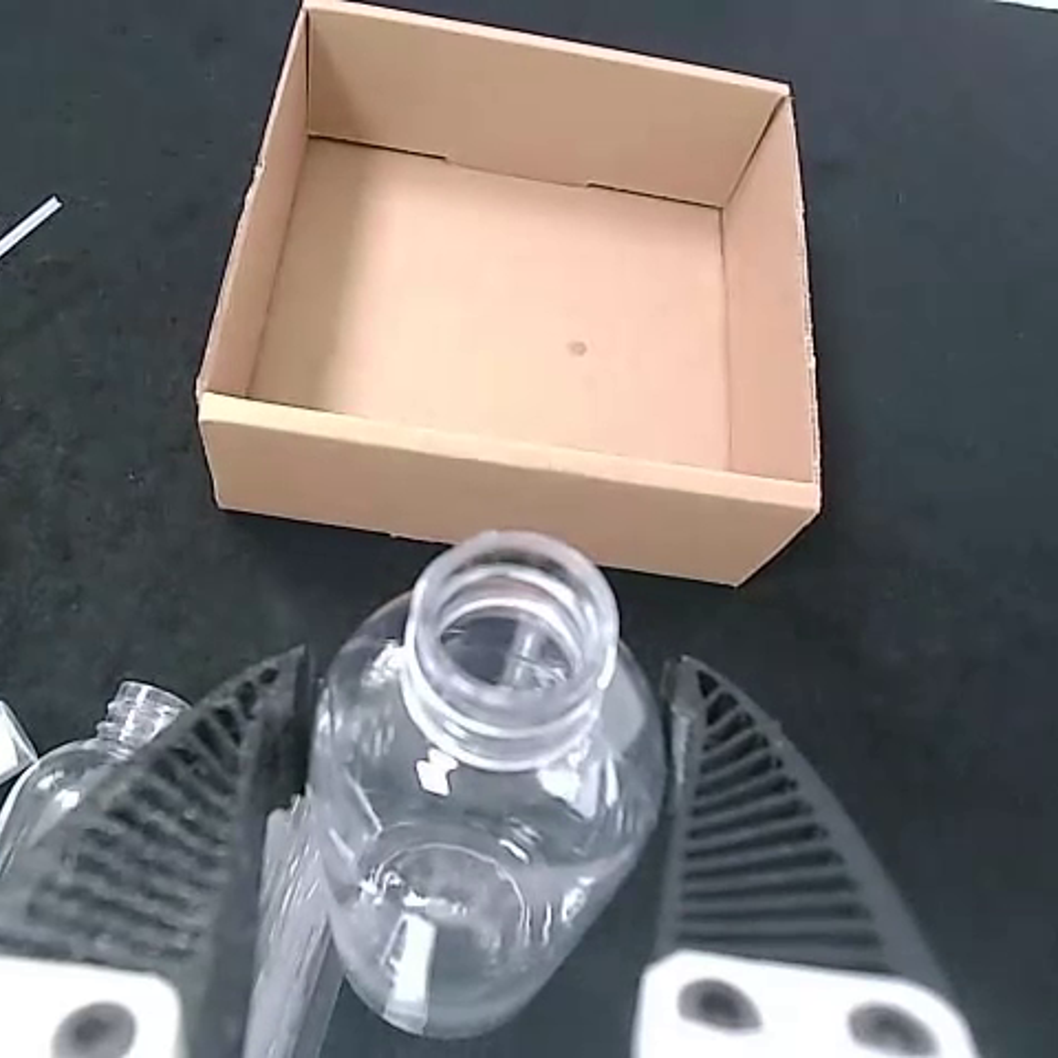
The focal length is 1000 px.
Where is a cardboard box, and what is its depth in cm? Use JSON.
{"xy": [514, 307], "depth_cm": 31.3}
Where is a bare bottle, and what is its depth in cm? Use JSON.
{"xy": [142, 710], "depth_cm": 23.4}
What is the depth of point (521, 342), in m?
0.308
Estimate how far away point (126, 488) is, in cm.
28.1
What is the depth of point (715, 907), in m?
0.090
